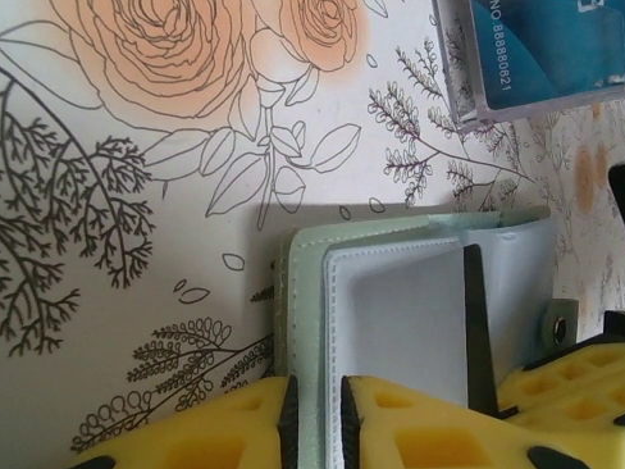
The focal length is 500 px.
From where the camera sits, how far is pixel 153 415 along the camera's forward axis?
83 millimetres

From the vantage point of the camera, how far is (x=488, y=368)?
14.8 centimetres

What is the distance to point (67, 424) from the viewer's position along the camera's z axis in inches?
2.86

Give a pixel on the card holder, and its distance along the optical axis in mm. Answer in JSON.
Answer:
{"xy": [396, 310], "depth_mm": 125}

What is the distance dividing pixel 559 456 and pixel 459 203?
0.358 ft

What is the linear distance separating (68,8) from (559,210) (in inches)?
9.11

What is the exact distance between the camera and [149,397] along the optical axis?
0.08 meters

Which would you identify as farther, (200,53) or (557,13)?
(557,13)

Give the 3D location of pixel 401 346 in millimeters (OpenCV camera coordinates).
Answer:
(22, 28, 126)

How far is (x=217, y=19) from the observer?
0.297ft

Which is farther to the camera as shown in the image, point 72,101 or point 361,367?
point 361,367

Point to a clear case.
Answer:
(462,86)

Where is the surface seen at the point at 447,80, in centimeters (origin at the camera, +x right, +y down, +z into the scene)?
(4.3, -4.9, 15.6)

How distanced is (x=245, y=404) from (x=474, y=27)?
0.13 meters

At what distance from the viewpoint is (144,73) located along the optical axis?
0.263ft

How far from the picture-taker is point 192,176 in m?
0.09

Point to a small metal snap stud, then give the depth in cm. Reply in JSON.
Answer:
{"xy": [559, 323], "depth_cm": 20.0}

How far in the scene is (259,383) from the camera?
8.5 centimetres

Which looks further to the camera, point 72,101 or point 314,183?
point 314,183

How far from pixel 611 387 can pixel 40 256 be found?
14.9cm
